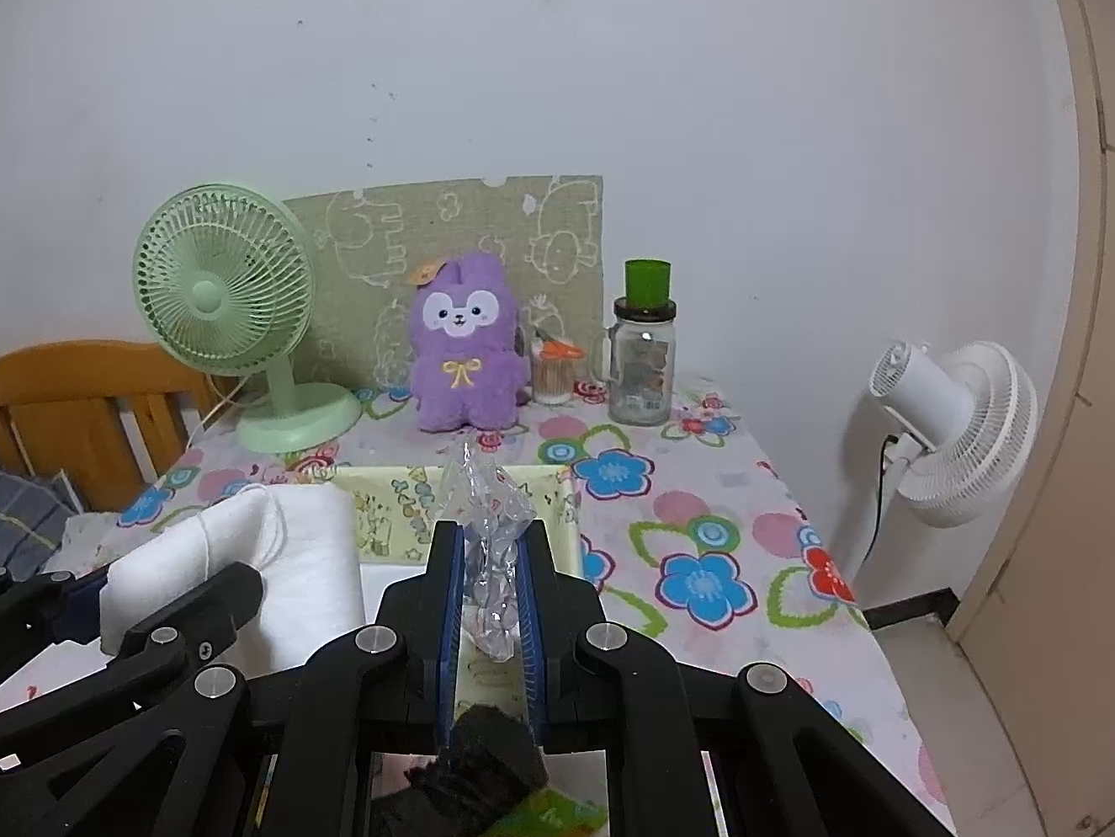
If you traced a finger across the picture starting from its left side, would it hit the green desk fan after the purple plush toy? no
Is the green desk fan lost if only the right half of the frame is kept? yes
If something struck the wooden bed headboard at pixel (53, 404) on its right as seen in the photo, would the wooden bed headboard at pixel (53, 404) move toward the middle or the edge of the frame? the edge
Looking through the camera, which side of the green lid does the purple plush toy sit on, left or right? left
